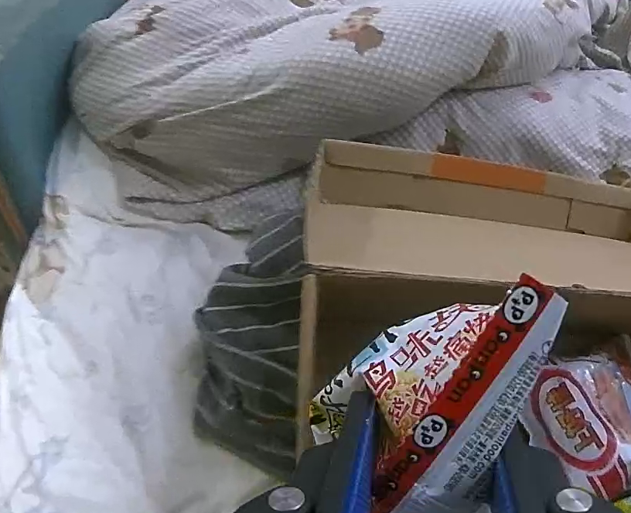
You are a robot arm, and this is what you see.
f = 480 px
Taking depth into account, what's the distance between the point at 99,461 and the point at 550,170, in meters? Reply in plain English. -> From the point at 99,461 to the point at 550,170 it is 0.484m.
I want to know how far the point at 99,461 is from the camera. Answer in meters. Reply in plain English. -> Relative to the camera, the point at 99,461 sits at a depth of 0.287m.
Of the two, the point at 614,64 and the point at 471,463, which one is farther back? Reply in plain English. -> From the camera's viewpoint, the farther of the point at 614,64 and the point at 471,463 is the point at 614,64.
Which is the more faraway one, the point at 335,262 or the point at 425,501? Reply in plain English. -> Ranking the point at 335,262 and the point at 425,501 by depth, the farther comes out as the point at 335,262.
